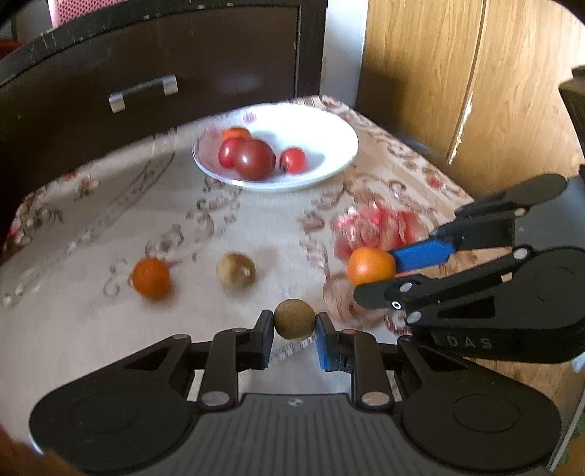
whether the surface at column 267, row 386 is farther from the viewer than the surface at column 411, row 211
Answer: No.
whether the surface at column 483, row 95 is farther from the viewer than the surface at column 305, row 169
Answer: Yes.
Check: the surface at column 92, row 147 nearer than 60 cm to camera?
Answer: Yes.
